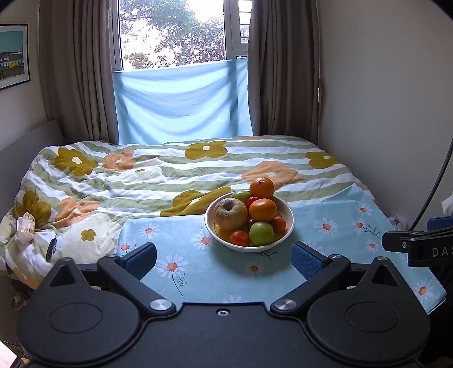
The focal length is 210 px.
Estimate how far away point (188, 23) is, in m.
1.23
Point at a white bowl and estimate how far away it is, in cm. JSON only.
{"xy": [285, 211], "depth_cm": 48.7}
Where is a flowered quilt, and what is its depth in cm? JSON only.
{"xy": [81, 190], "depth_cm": 97.5}
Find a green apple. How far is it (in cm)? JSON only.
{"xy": [260, 234], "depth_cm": 40.0}
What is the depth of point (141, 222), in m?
0.51
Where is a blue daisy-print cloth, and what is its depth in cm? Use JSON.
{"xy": [194, 269], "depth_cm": 39.5}
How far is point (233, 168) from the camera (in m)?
1.11
